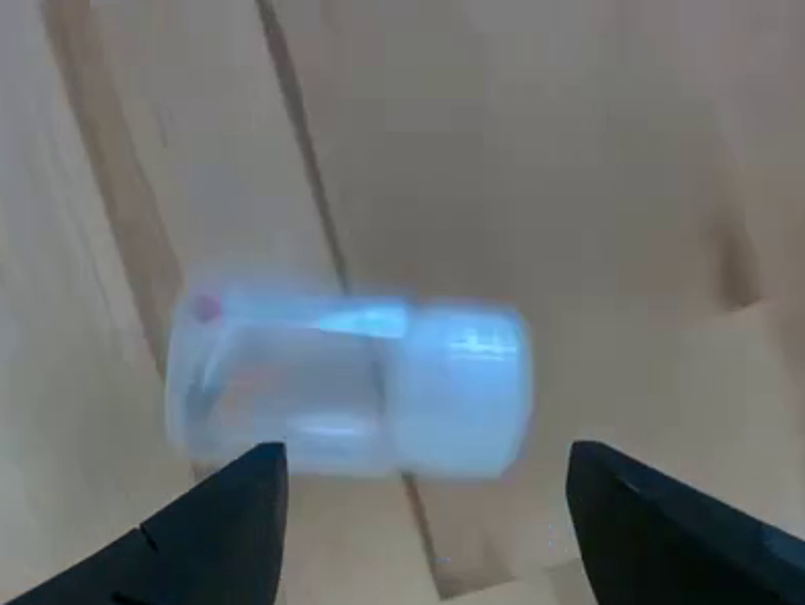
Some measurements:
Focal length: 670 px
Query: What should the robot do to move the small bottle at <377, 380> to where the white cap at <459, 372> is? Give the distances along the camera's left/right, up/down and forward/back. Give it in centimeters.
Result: 1.8 to the right; 0.2 up; 0.0 forward
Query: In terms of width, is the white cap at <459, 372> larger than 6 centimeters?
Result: no
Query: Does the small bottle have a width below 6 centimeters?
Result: yes
